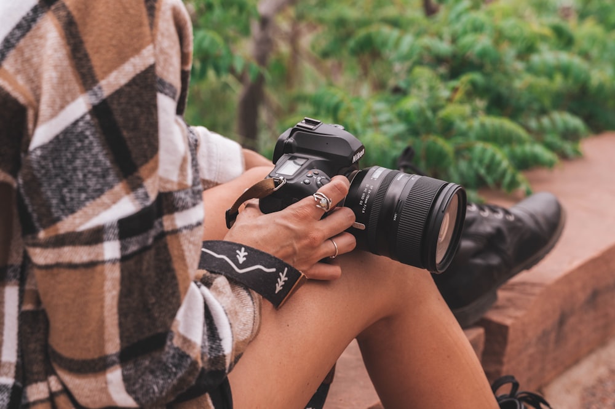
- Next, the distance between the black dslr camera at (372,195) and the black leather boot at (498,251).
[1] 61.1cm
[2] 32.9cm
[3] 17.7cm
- [2] 32.9cm
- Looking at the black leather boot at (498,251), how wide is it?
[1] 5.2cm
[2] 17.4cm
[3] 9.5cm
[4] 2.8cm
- [3] 9.5cm
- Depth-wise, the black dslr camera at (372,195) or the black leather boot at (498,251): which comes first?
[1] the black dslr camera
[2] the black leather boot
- [1] the black dslr camera
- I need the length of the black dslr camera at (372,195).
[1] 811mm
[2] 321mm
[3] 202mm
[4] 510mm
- [3] 202mm
